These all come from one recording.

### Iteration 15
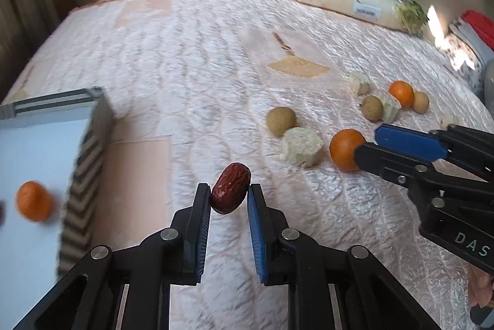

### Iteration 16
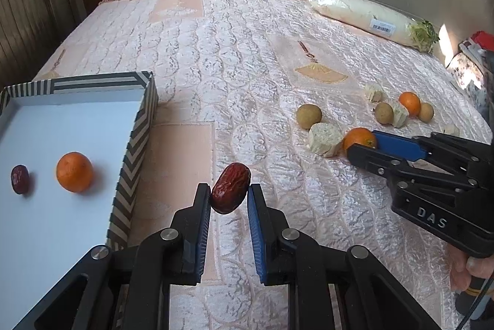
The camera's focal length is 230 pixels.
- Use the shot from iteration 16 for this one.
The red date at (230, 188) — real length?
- Maybe 2.9 centimetres.
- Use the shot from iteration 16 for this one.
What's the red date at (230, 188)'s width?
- Roughly 1.7 centimetres.
